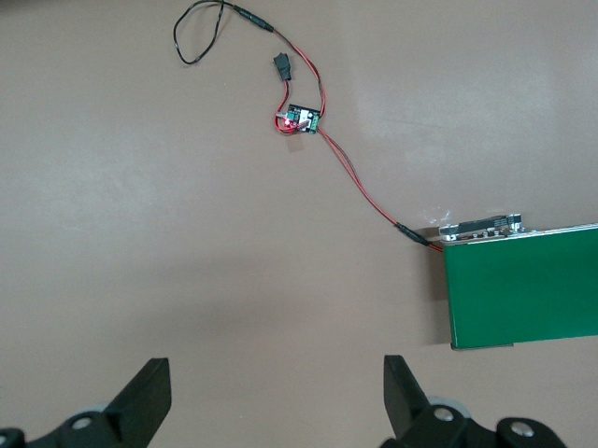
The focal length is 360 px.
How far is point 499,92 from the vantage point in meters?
0.530

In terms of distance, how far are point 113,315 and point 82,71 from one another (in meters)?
0.401

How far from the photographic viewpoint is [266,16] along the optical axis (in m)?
0.541

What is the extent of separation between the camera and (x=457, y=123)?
21.24 inches

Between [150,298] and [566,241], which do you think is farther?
[150,298]

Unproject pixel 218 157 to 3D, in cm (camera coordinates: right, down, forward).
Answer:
(-13.2, -11.2, 57.0)

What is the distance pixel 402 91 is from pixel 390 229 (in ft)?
0.681

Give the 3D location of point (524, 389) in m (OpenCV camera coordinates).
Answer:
(0.358, 0.260, 0.577)

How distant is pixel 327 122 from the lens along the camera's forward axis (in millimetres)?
553

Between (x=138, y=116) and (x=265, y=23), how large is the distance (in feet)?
0.801

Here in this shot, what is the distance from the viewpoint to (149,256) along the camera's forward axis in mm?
597

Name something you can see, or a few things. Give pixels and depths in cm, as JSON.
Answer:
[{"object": "small circuit board", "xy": [301, 119], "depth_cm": 54.5}]

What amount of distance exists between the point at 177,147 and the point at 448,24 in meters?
0.448

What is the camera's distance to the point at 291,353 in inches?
23.53

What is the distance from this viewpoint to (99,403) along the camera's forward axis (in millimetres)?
633

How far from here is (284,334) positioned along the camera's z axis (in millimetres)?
595

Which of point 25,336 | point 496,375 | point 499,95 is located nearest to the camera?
point 499,95

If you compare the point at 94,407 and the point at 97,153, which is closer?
the point at 97,153
